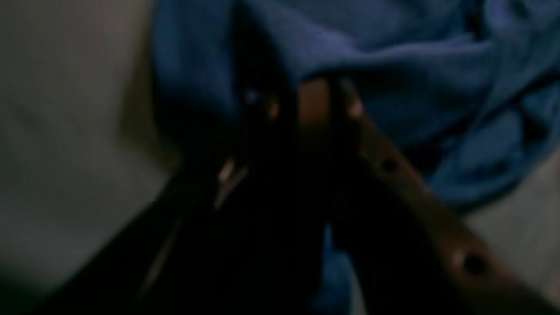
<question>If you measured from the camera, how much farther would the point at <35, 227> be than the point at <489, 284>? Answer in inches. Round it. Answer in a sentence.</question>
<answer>Behind the point at <489, 284>, at a greater camera distance, sits the point at <35, 227>, by 7 in.</answer>
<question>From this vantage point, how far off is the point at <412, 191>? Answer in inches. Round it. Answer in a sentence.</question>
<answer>Seen from the camera, the point at <412, 191> lies at a depth of 3 in.</answer>
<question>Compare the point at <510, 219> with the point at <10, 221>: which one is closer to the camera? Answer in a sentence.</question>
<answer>Comparing the point at <510, 219> with the point at <10, 221>, the nearer to the camera is the point at <10, 221>.</answer>
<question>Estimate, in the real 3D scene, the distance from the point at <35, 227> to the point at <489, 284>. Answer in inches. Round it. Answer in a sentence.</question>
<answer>Taking depth into account, the point at <35, 227> and the point at <489, 284> are 9 in apart.</answer>
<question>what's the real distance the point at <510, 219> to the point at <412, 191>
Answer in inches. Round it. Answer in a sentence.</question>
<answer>Between the point at <510, 219> and the point at <412, 191>, the distance is 12 in.</answer>
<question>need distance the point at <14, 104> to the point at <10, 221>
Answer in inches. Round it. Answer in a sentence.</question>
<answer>The straight-line distance between the point at <14, 104> and the point at <10, 221> is 3 in.</answer>
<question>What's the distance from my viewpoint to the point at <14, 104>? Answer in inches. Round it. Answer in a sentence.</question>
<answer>The estimated depth of the point at <14, 104> from the camera is 9 in.</answer>
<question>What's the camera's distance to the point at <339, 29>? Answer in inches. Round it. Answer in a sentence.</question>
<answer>The estimated depth of the point at <339, 29> from the camera is 13 in.</answer>
